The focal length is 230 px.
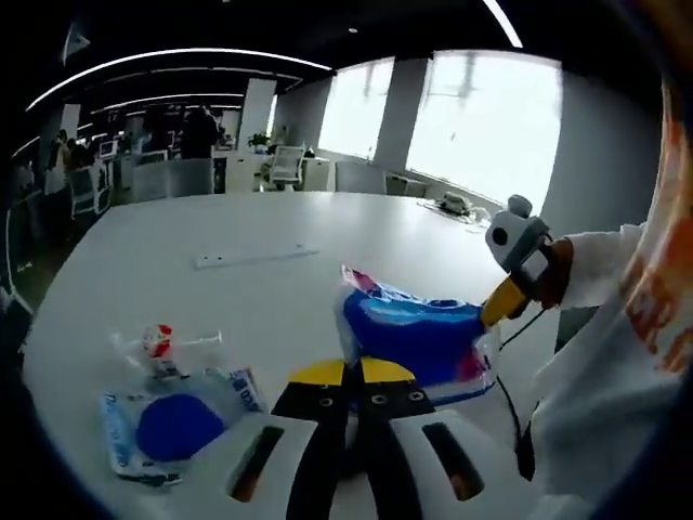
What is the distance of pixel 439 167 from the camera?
240.1 cm

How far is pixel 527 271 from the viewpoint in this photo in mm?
169

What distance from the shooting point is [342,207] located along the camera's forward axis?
3.138 feet

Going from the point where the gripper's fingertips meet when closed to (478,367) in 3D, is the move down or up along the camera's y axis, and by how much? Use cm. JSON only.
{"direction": "down", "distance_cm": 4.1}

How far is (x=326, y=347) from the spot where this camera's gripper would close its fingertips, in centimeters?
19.5

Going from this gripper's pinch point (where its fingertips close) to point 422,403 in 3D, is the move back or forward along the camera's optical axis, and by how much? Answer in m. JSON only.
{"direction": "back", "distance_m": 0.058}

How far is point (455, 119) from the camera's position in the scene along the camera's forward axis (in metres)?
2.077

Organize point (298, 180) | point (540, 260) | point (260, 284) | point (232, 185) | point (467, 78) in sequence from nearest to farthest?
point (540, 260) < point (260, 284) < point (467, 78) < point (232, 185) < point (298, 180)

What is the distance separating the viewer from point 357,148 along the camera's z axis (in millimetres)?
3397

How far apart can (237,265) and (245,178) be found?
2.894 meters

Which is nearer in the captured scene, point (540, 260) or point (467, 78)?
point (540, 260)

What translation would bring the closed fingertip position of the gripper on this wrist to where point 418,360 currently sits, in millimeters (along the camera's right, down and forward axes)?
(46, 18, 14)

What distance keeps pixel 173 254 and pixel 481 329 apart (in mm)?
570

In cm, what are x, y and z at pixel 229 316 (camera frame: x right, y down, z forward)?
(-18.8, 8.9, 30.3)

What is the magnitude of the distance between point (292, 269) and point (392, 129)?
295.6 cm

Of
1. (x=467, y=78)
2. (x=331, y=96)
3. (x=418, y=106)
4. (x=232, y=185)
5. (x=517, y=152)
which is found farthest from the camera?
(x=331, y=96)

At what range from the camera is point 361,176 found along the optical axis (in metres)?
1.546

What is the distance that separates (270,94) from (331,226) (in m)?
5.643

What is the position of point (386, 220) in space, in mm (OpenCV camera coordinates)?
(131, -150, 907)

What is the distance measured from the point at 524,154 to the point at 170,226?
257.7 cm

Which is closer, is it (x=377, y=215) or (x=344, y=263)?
(x=344, y=263)

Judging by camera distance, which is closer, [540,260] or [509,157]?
[540,260]

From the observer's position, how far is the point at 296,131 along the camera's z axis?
478.5cm

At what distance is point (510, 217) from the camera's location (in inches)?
8.96

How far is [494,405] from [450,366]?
0.203 meters

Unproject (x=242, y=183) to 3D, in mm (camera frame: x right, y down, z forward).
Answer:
(-1538, -1025, 2783)

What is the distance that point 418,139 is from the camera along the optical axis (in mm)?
2522
